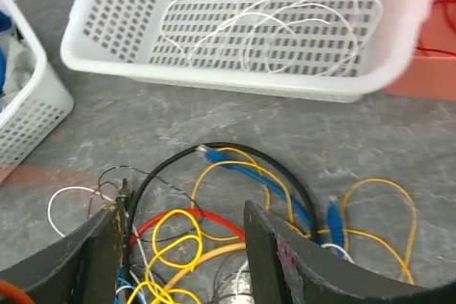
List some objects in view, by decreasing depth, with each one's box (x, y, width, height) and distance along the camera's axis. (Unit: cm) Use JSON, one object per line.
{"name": "blue cable", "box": [198, 146, 112, 81], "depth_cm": 39.5}
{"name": "red cable", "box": [129, 208, 116, 39], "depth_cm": 38.4}
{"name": "yellow cable", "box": [341, 178, 76, 101], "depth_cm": 31.4}

